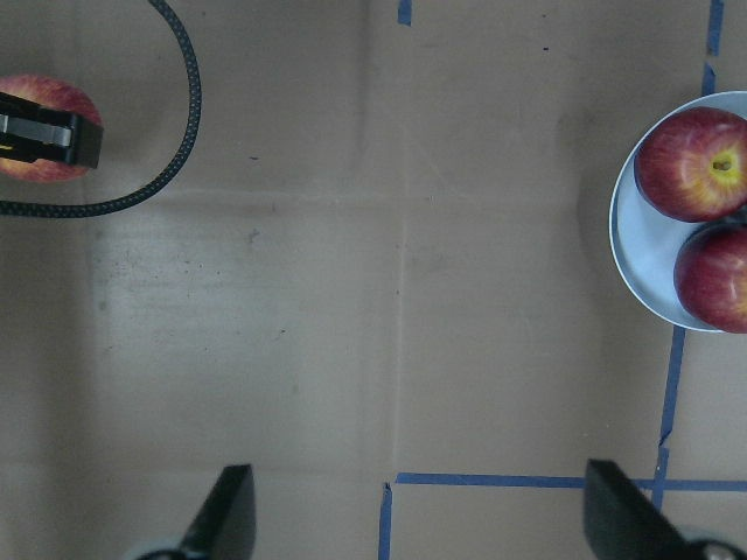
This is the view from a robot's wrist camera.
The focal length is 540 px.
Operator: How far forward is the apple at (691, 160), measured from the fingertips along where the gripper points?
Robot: It's 8.3 inches.
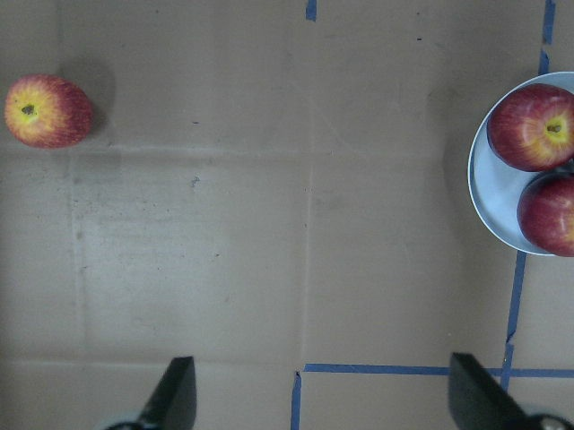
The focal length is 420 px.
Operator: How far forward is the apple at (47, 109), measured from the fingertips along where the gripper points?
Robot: It's 8.7 inches.
